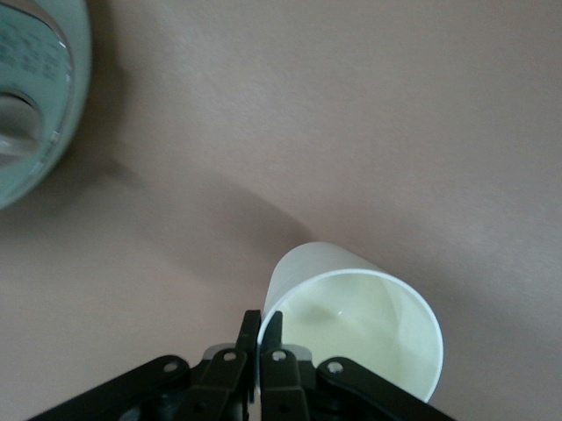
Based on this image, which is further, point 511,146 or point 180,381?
point 511,146

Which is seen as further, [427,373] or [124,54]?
[124,54]

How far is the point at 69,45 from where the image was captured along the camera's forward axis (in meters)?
0.190

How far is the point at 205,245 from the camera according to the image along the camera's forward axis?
255mm

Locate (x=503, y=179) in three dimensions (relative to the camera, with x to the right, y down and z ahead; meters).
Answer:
(0.154, -0.024, 0.236)

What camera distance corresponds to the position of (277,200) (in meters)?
0.247

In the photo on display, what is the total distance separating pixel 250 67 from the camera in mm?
236

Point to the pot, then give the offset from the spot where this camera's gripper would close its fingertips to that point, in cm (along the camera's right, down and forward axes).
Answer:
(35, 97), offset (-11.8, -12.2, 1.0)

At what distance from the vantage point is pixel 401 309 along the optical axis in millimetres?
179

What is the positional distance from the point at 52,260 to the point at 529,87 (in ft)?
1.212

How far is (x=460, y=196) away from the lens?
23.9 centimetres

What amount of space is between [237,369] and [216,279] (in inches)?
5.88

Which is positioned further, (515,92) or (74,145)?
(74,145)

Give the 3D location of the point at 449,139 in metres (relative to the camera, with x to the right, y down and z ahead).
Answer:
(0.115, -0.052, 0.235)

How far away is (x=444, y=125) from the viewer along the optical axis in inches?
9.20

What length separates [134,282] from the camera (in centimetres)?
26.2

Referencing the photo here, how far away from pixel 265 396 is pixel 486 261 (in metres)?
0.215

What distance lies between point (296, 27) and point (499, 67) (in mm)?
139
